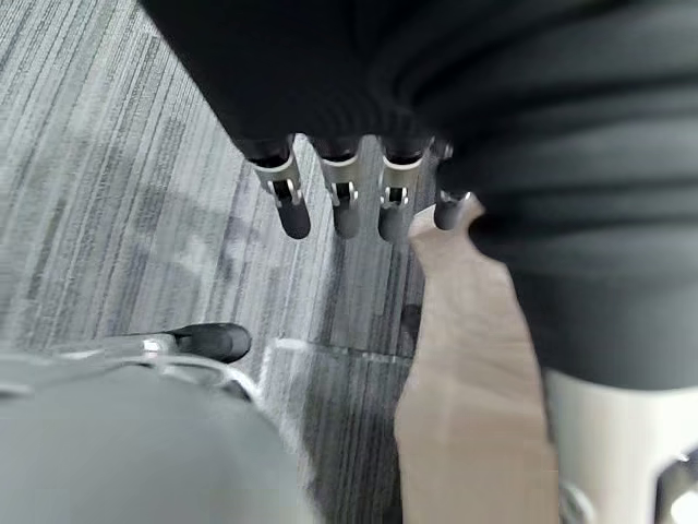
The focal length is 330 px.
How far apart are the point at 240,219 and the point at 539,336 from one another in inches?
22.30

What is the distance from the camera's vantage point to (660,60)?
0.135ft

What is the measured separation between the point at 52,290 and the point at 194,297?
0.192 meters

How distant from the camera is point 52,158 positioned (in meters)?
0.510

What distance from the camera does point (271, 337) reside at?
57.1cm

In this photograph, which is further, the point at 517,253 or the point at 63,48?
the point at 63,48

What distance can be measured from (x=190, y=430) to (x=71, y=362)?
6.4 centimetres

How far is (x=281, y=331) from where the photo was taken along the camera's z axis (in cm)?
57.9

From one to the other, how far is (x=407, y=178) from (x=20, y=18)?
0.761 metres

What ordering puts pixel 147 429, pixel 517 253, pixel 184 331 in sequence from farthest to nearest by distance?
pixel 184 331 → pixel 147 429 → pixel 517 253

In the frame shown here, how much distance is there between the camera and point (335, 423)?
0.594m

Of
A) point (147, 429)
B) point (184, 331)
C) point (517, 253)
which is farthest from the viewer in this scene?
point (184, 331)

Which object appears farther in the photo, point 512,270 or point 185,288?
point 185,288

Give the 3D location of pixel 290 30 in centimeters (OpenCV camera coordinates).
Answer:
(-1.2, -4.2, 5.7)

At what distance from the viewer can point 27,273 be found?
47.9 cm

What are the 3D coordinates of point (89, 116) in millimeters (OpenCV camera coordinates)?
(-428, -249, 527)

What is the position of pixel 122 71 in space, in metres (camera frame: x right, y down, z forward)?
(-0.388, -0.331, 0.545)

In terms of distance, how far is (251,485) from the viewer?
133mm

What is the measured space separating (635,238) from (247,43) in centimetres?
7.3

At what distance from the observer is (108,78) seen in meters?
0.538

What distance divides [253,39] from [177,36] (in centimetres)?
1.5

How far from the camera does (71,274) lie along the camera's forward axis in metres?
0.497

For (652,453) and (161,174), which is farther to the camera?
(161,174)
